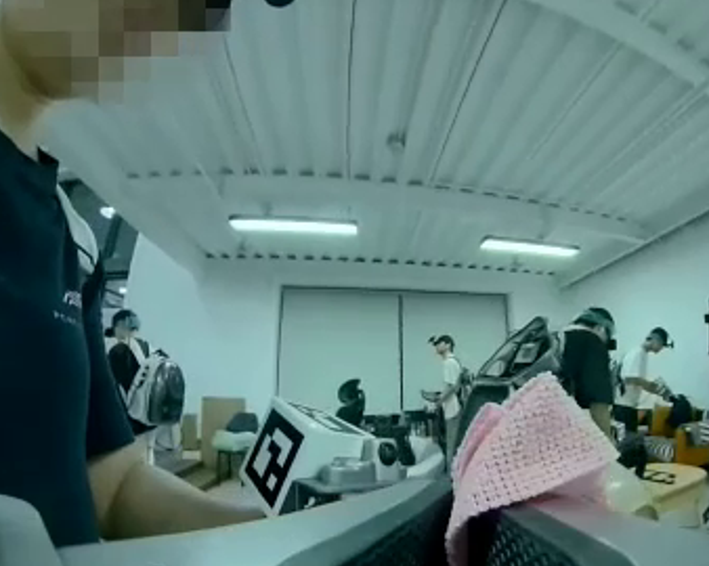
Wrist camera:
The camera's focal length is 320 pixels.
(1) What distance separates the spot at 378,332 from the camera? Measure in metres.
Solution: 4.36 m
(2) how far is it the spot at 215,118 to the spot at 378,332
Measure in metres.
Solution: 3.11 m
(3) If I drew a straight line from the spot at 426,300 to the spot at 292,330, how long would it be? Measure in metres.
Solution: 1.90 m
